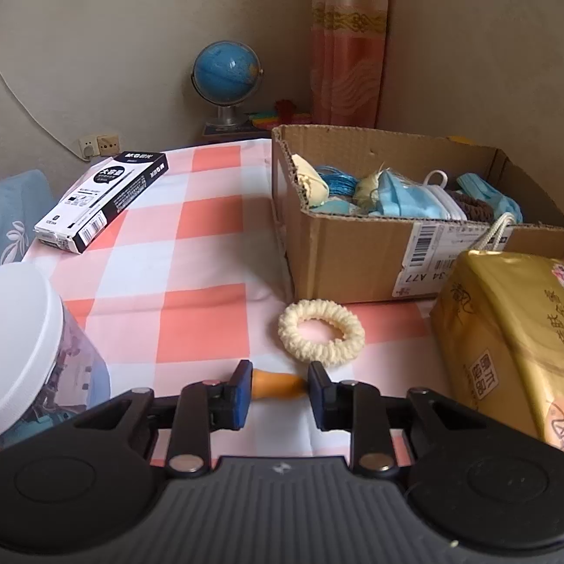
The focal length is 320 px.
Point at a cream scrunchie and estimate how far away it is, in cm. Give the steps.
Position in the image: (339, 351)
Edges: (278, 326), (364, 338)
Size in the image = √((364 − 278)² + (338 − 326)²) = 87 px
Actual size ≈ 4.8 cm
Depth = focal length × actual size / size in the image = 320 × 4.8 / 87 = 17.7 cm
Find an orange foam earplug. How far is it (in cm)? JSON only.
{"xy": [267, 384], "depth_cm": 15.5}
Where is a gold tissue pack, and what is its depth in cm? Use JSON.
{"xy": [529, 351], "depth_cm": 10.7}
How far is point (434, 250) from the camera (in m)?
0.169
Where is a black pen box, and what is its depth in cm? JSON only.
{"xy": [81, 216], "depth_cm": 24.5}
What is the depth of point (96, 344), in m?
0.182
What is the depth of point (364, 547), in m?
0.038
